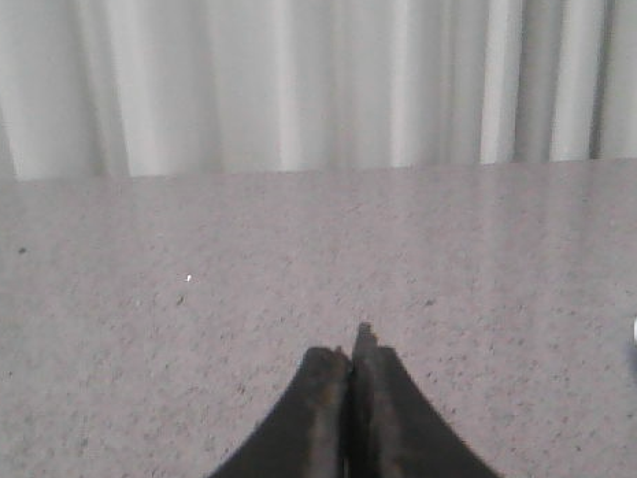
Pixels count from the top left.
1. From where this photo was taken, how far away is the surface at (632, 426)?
0.347 m
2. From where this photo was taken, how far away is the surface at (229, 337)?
0.447 m
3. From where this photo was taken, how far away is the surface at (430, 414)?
0.093 m
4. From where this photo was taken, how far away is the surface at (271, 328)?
0.456 m
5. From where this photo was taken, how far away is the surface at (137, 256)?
0.574 m
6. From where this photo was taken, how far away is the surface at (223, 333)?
0.453 m
